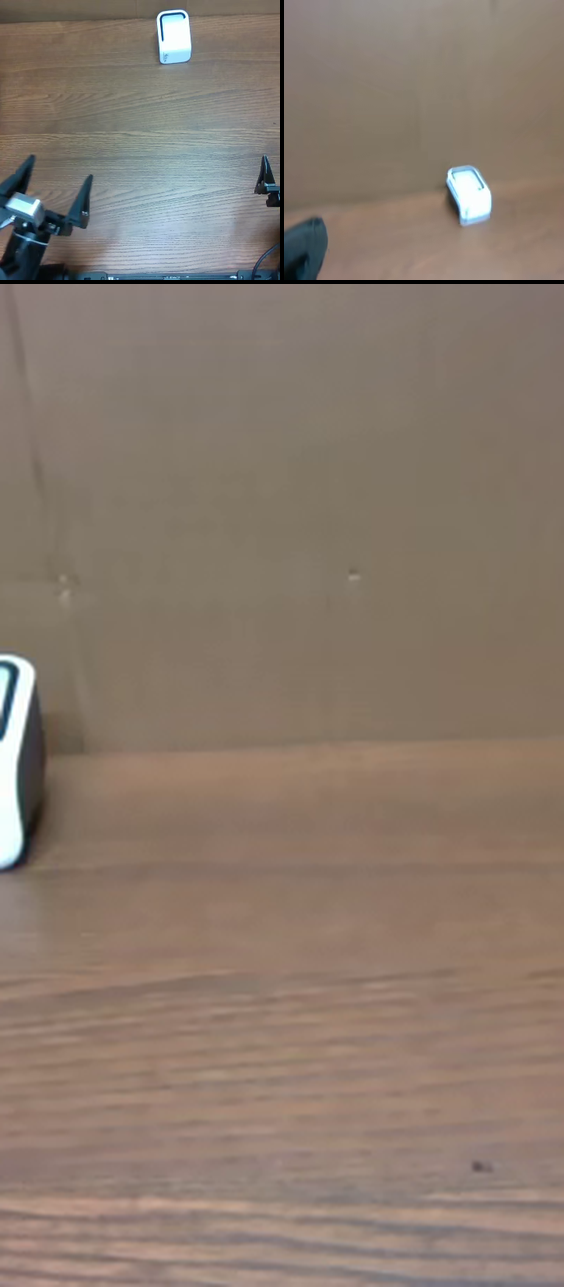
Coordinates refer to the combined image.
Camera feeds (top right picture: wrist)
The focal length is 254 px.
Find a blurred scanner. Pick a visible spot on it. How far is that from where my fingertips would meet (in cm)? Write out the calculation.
Where the fingertips would meet: at (451, 229), depth ≈ 9.5 cm
Blurred scanner: at (469, 195), depth ≈ 63.5 cm
Forward = object depth − fingertip depth = 63.5 − 9.5 = 54.0 cm
Right of the fingertips ≈ 4.1 cm
Down from the fingertips ≈ 10.5 cm
Straight-line distance = √(forward² + right² + down²) = √(54.0² + 4.1² + 10.5²) = 55.2 cm
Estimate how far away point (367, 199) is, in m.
0.717
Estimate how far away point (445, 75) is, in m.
0.665
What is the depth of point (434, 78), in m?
0.658
